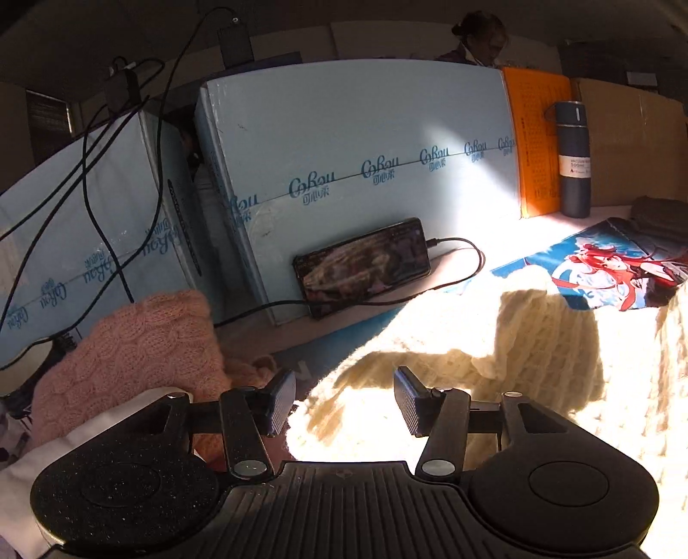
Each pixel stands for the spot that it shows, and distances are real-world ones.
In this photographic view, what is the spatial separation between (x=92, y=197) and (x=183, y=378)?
0.223 metres

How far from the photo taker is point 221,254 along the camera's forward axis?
1.554 ft

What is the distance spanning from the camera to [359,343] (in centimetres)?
29.4

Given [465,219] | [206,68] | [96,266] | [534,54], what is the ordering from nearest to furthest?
[96,266] < [465,219] < [206,68] < [534,54]

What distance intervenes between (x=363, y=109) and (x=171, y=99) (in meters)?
0.216

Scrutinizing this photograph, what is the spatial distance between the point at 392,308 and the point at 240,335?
17.5 centimetres

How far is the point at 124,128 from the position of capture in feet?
0.732

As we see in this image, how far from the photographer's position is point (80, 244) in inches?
9.90

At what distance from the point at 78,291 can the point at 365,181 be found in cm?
35.4

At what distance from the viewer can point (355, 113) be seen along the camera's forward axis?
12.33 inches

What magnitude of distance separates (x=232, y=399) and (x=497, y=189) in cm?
49.9

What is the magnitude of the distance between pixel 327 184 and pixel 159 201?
0.173 meters

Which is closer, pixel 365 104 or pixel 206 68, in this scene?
pixel 365 104

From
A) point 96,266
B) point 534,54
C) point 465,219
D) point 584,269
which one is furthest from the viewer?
point 534,54

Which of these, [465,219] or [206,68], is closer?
[465,219]

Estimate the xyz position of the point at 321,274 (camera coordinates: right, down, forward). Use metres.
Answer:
(-0.026, -0.023, 0.339)

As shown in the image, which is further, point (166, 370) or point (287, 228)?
point (287, 228)

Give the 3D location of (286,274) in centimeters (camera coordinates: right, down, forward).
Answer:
(-6.3, -2.2, 33.3)

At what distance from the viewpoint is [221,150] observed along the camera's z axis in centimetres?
26.6

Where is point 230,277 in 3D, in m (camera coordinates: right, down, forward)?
(-0.183, -0.028, 0.485)

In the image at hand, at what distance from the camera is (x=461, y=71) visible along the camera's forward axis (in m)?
0.357

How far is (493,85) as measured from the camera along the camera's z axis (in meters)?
0.392

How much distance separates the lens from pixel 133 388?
0.169 meters
